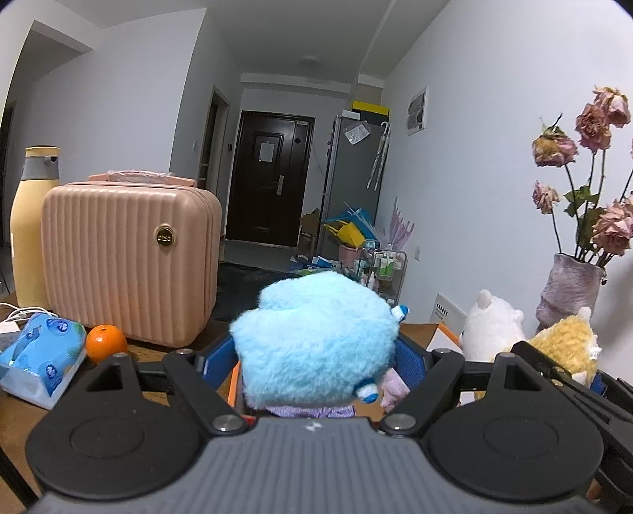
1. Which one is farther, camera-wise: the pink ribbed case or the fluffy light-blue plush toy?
the pink ribbed case
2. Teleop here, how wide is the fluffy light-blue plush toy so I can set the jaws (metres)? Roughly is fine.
0.08 metres
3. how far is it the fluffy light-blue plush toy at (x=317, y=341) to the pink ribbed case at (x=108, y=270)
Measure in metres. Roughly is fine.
0.38 metres
